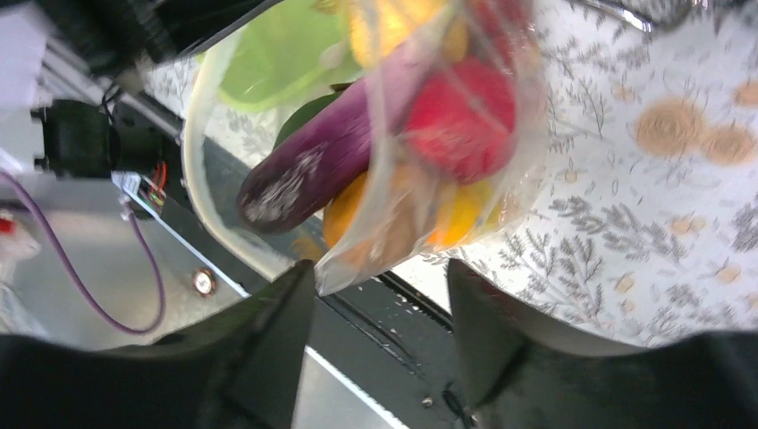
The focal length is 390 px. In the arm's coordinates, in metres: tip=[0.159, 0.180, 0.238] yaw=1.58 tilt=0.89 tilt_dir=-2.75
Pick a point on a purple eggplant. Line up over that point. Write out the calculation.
Purple eggplant: pixel (313, 165)
Going straight down, the gripper lands at: (488, 222)
Offset right in the image ≈ -0.035 m
Offset up in the image ≈ 0.040 m
Image right, in the arm's axes = (cos(yaw), sin(yaw)) = (cos(1.58), sin(1.58)) = (-0.009, 1.000)
Image up, in the arm's axes = (-sin(yaw), cos(yaw)) = (-1.000, -0.009)
Move = offset right × image right + offset up × image up = -0.035 × (-0.009, 1.000) + 0.040 × (-1.000, -0.009) = (-0.040, -0.035) m
Goal = tip + move = (0.159, 0.180) + (-0.040, -0.035) = (0.119, 0.145) m
Length of the move = √((-0.040)² + (-0.035)²) = 0.053 m
Already lined up (within 0.02 m)? 0.053 ≥ 0.02, so no
